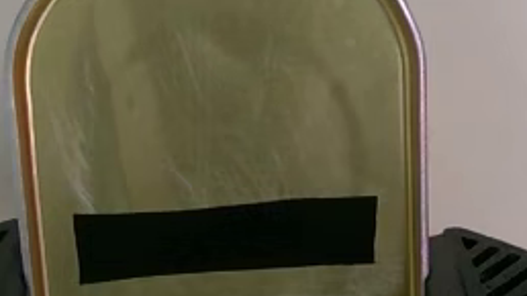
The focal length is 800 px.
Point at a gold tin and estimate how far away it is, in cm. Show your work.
Location: (219, 90)
Edge pixels: (31, 289), (421, 278)
Size in the image = √((421 − 31)² + (289 − 278)²) = 390 px
Real size ≈ 5.6 cm
Distance = focal length × real size / size in the image = 800 × 5.6 / 390 = 11.5 cm
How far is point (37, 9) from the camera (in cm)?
11.0
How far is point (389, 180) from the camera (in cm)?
11.6
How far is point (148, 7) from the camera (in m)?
0.111
